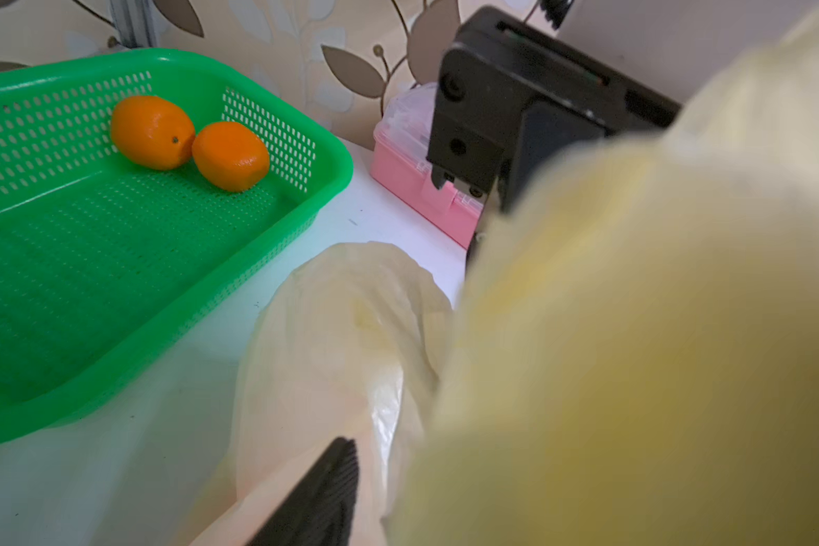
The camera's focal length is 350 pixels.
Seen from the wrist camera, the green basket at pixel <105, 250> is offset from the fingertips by 347 millimetres left.
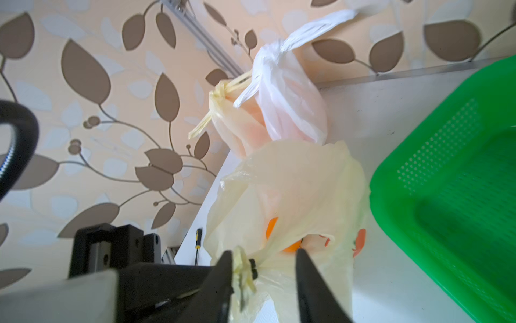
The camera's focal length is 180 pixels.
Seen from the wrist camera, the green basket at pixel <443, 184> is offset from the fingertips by 279 millimetres right.
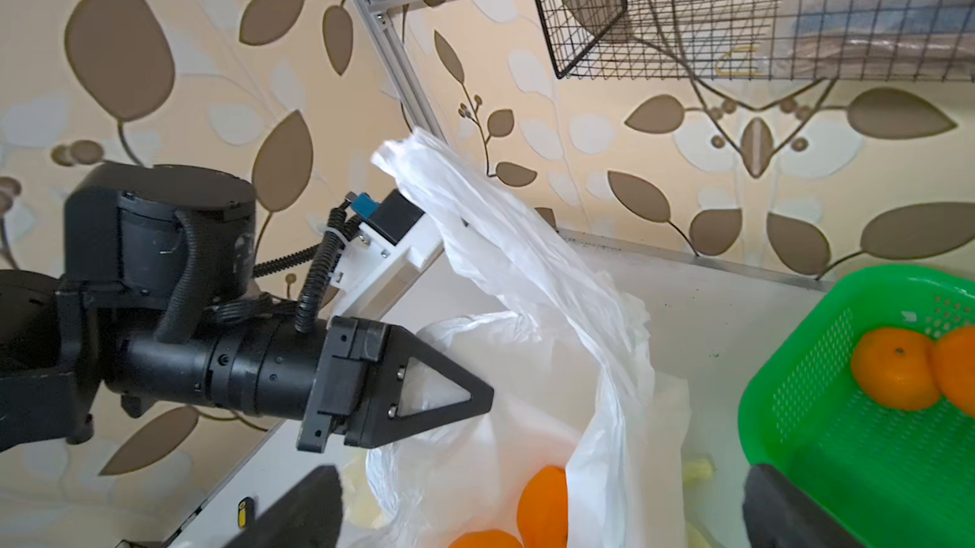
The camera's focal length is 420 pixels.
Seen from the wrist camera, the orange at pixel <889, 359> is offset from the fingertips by 331 millimetres right.
